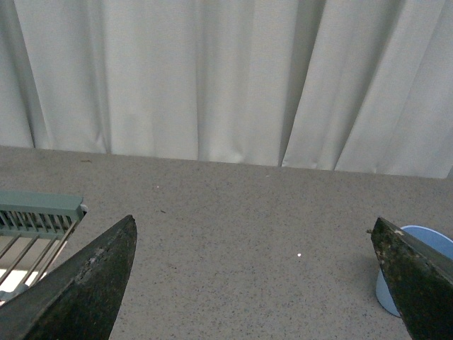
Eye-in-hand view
What lateral and vertical jog brings the TCP onto the line toward the cup in centimeters? 28.1 cm right; 20.1 cm down
Tell me the along-axis distance from the gripper's tips to the cup. Measure in centimeters. approximately 20.8 cm
